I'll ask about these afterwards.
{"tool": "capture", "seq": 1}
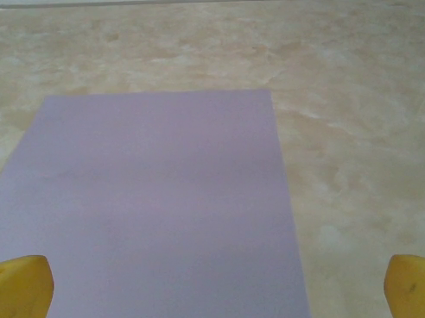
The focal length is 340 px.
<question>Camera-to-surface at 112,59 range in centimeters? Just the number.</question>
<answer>33.5</answer>
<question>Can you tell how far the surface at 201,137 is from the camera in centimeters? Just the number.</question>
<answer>25.5</answer>
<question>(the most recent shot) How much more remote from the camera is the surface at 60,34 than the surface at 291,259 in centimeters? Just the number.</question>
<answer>18.6</answer>
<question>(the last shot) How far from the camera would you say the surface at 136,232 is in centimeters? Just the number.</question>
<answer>20.4</answer>
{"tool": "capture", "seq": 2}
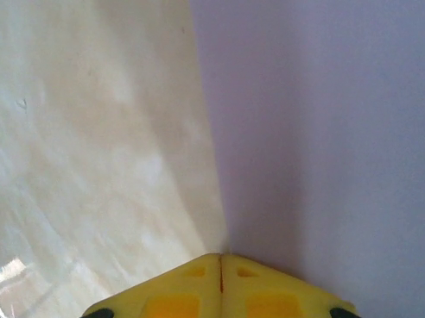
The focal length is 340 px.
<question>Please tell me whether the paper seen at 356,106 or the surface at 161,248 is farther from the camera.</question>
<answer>surface at 161,248</answer>
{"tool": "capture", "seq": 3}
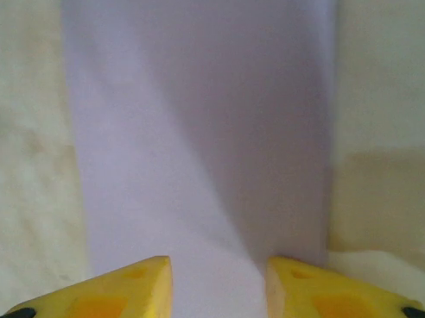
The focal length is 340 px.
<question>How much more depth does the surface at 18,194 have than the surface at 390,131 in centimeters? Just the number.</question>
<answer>11.9</answer>
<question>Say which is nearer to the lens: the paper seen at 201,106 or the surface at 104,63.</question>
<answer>paper seen at 201,106</answer>
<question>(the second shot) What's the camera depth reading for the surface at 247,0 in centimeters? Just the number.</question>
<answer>6.8</answer>
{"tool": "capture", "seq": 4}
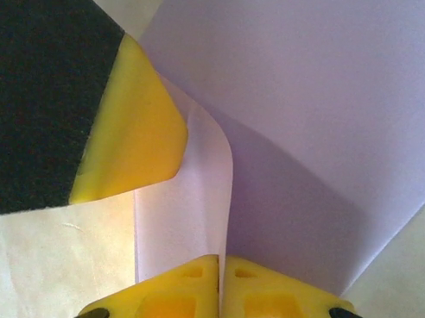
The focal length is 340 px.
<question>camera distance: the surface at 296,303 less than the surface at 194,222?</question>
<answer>Yep.</answer>
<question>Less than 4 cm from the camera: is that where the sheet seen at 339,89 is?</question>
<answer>Nope.</answer>
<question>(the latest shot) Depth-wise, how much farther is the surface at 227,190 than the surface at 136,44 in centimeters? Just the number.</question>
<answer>2.9</answer>
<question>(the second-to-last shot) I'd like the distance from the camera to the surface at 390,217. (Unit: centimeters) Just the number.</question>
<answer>7.2</answer>
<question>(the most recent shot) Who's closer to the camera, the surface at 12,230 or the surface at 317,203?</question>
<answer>surface at 317,203</answer>
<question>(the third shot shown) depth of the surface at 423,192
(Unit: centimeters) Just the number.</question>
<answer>6.7</answer>
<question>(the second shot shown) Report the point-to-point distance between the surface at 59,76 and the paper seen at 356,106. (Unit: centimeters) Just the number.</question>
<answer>9.6</answer>
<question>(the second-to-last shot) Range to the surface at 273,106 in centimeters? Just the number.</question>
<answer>8.1</answer>
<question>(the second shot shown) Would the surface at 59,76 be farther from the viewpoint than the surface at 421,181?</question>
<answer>Yep.</answer>
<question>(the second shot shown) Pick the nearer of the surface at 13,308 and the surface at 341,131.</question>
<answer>surface at 341,131</answer>
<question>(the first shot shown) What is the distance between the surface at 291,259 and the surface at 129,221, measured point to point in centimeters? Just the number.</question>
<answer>9.8</answer>
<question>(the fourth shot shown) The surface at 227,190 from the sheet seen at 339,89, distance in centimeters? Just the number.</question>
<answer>4.1</answer>
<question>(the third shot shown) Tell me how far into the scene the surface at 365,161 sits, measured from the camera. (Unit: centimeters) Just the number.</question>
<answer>7.3</answer>
